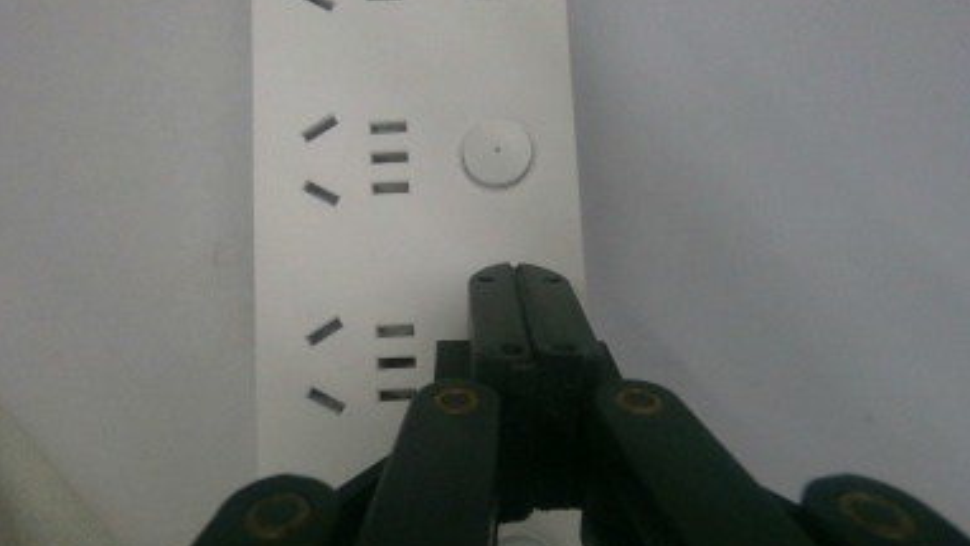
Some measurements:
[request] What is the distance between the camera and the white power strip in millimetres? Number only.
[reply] 114
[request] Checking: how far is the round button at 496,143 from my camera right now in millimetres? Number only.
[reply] 113
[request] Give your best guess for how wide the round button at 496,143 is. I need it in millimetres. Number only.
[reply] 14
